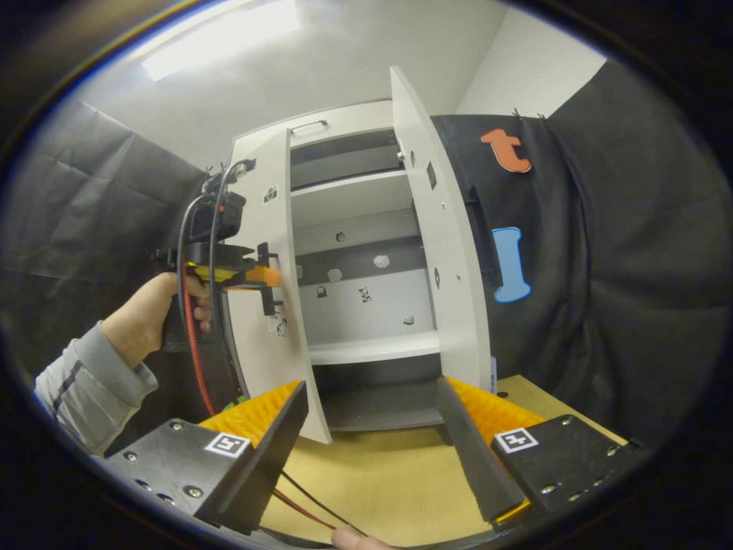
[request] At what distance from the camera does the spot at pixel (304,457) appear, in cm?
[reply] 44.9 cm
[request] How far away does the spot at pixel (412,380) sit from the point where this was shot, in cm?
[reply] 76.6 cm
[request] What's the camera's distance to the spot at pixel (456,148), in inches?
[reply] 30.4 in
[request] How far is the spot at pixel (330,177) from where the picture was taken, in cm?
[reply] 73.3 cm
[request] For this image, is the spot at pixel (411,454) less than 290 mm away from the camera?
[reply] No
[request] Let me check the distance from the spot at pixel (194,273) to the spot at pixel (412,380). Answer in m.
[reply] 0.770 m
